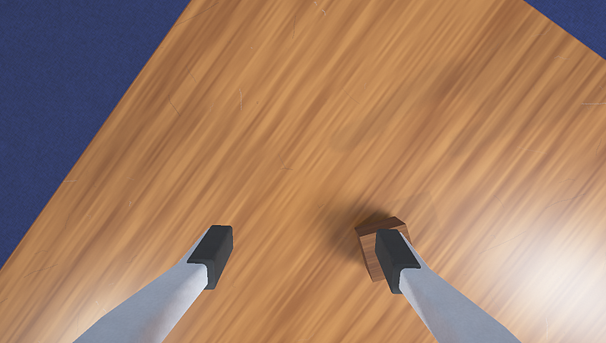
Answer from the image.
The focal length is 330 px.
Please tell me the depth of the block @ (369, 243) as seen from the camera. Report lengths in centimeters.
18.8
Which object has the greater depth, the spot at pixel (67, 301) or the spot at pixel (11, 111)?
spot at pixel (11, 111)
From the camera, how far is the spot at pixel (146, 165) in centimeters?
22.0
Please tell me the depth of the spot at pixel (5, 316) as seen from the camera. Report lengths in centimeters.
22.8
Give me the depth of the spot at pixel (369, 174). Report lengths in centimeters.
21.4
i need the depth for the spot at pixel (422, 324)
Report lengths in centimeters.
21.6
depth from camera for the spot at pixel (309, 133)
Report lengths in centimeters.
21.5
